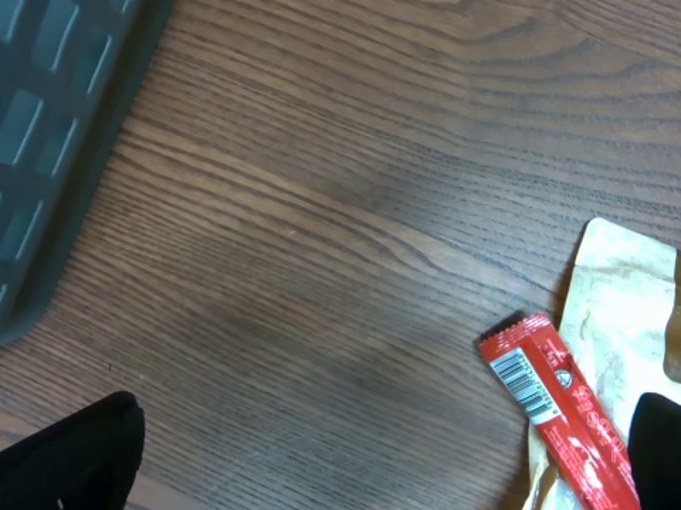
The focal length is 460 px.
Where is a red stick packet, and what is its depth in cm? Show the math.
Position in the image: (525, 353)
Edges: (541, 436), (597, 401)
Size in the image = √((597 - 541)² + (436 - 401)²) = 66 px
Actual size ≈ 2.9 cm
Depth = focal length × actual size / size in the image = 460 × 2.9 / 66 = 20.2 cm
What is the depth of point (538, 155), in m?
0.225
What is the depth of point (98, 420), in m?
0.077
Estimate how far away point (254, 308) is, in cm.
22.4
